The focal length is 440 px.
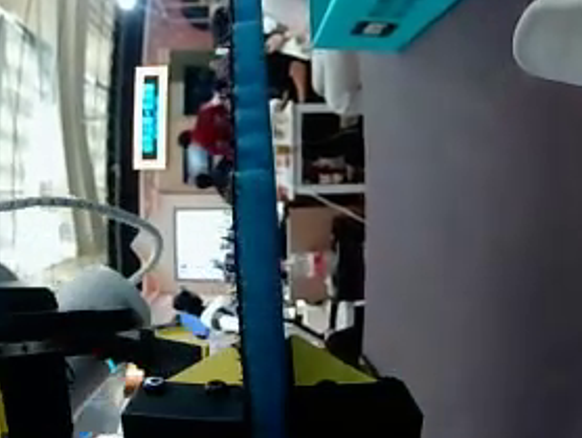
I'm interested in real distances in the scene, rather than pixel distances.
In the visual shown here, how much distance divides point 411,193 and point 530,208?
0.964ft

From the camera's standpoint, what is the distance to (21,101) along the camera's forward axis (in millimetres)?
5340

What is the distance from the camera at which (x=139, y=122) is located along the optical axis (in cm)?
631.9

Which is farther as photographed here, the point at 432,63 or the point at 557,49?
the point at 432,63

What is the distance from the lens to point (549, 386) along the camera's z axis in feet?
0.999

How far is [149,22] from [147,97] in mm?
1152

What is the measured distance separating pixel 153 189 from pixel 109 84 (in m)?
1.783

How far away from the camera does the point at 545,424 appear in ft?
0.995

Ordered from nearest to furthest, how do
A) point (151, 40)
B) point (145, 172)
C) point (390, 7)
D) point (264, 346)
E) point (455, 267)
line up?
1. point (264, 346)
2. point (390, 7)
3. point (455, 267)
4. point (151, 40)
5. point (145, 172)

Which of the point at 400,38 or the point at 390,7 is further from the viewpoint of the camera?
the point at 400,38

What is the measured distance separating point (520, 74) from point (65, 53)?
6.442 m

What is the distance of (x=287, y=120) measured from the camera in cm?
263.2

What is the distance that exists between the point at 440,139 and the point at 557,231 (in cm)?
24.8

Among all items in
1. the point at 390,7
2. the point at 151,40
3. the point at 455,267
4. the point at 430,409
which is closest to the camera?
the point at 390,7

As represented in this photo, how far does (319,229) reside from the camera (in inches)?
105.74

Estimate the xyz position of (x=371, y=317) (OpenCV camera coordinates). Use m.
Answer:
(0.161, 0.198, 0.857)

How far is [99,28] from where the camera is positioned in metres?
5.727

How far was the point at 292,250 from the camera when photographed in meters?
2.690

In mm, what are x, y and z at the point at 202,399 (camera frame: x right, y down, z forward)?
(-17, 35, 78)

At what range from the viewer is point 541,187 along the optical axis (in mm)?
326

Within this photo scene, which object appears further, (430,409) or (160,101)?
(160,101)

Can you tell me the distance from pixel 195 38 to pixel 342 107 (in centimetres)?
449.9

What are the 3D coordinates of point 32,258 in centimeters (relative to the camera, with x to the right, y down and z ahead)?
(-380.6, 66.9, 572.6)
